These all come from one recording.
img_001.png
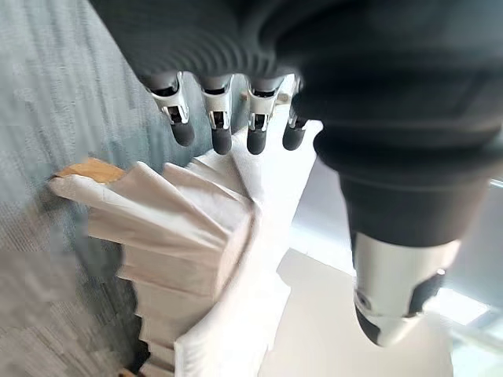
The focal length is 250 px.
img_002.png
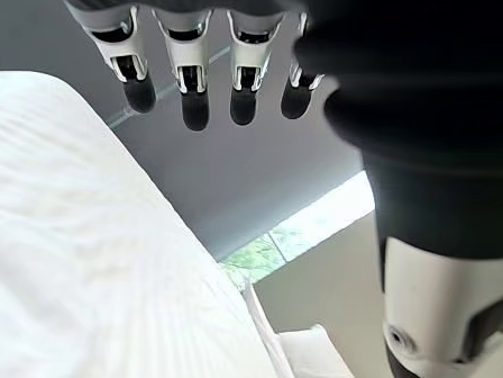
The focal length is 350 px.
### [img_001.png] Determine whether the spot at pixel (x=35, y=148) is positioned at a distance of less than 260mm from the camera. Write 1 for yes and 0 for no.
0

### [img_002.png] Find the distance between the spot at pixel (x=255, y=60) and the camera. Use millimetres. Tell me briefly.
160mm.

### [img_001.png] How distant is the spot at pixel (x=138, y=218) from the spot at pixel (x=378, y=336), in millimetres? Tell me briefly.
Straight line: 604mm.

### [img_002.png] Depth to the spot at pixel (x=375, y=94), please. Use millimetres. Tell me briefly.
61mm.

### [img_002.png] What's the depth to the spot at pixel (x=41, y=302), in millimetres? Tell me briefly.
170mm, roughly.

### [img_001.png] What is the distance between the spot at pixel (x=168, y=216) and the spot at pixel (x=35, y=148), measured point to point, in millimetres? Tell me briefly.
Looks like 382mm.

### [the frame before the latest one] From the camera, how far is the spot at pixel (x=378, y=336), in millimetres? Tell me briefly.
It's 124mm away.

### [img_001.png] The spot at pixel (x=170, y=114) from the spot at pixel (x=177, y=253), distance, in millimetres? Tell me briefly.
Approximately 544mm.

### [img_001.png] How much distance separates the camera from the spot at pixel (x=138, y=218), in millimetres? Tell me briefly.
Depth: 612mm.

